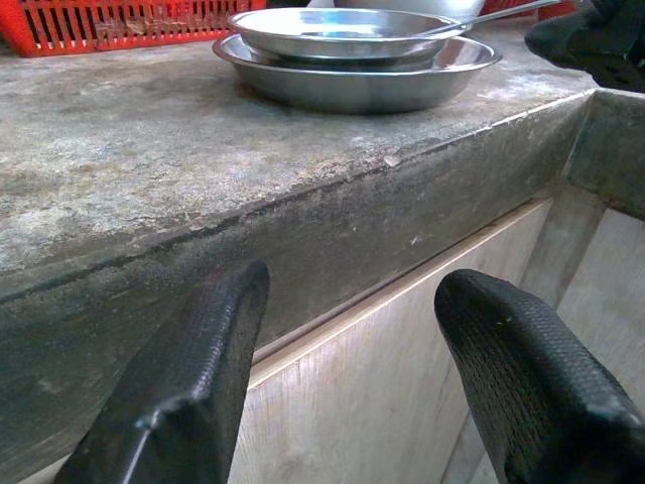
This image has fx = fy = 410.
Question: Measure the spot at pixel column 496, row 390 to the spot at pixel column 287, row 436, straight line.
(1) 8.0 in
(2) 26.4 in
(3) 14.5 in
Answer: 1

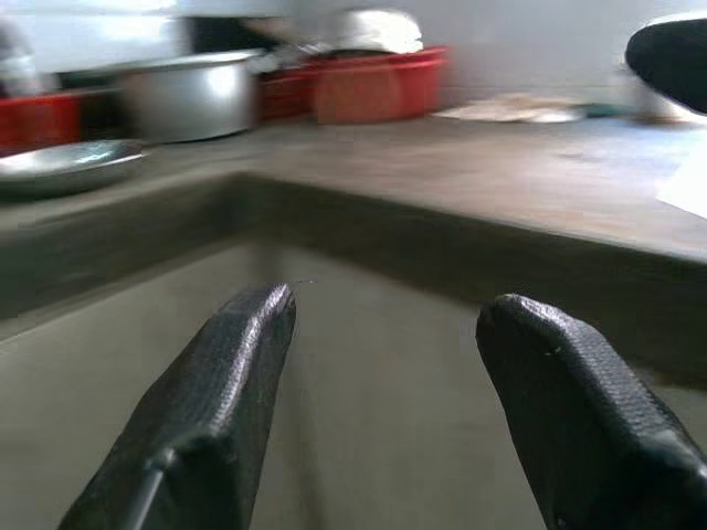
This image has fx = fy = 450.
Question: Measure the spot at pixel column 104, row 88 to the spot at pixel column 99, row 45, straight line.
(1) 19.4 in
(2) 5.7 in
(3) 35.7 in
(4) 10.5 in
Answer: 2

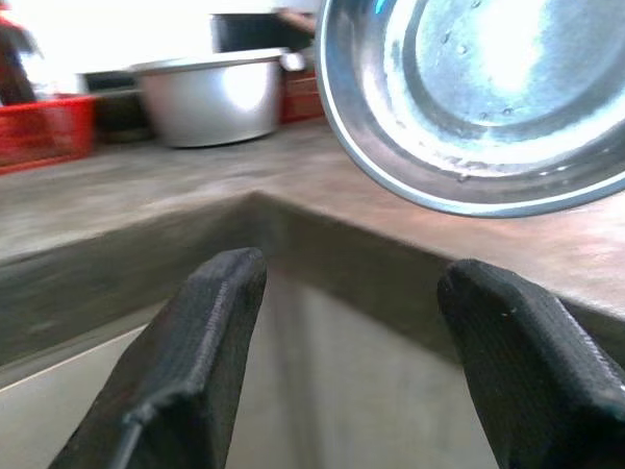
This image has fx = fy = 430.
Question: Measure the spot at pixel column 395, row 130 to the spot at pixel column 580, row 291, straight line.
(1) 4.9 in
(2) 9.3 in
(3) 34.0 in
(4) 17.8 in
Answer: 1

